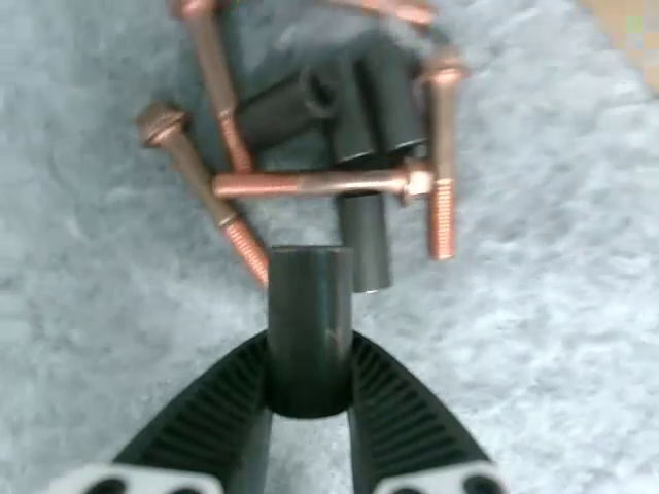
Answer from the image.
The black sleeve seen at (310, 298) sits 105 mm from the camera.
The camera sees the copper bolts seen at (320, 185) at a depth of 163 mm.
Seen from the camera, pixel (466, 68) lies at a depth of 169 mm.
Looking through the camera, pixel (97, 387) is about 176 mm away.
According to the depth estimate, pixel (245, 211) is 172 mm from the camera.
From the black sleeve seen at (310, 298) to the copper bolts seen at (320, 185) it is 67 mm.
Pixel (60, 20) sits 163 mm from the camera.
